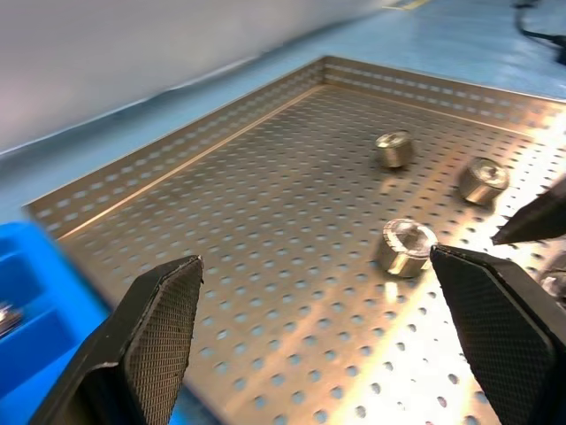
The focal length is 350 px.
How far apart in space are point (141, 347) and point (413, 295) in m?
0.23

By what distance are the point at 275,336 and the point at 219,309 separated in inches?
1.85

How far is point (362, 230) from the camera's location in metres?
0.30

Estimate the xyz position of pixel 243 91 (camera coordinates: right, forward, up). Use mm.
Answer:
(-58, 508, 178)

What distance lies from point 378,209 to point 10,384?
0.970 ft

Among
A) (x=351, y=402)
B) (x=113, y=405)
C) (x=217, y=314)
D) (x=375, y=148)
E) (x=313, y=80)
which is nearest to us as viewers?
(x=113, y=405)

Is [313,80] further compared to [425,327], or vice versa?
[313,80]

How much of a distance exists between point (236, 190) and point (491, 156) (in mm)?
275

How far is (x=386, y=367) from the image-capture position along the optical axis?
0.22m

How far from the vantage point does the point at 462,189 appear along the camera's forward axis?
321mm

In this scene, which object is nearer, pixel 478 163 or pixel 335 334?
pixel 335 334

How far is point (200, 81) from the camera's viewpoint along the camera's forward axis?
1.813 ft

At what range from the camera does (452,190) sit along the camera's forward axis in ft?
1.11

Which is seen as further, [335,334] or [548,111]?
[548,111]

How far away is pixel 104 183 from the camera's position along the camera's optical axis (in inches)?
12.97

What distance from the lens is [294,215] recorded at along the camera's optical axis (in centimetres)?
32.5

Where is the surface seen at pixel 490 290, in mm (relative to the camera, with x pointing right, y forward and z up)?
(45, 76, -17)

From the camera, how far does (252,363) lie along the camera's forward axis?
8.71 inches

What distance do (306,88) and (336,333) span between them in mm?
374

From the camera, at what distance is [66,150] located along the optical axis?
42.3 centimetres

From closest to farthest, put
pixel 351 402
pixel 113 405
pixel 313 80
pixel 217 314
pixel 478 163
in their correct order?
pixel 113 405
pixel 351 402
pixel 217 314
pixel 478 163
pixel 313 80

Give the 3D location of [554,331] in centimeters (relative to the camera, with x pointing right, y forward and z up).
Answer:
(4.8, 6.0, -2.1)

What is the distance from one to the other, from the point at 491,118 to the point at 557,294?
0.843ft
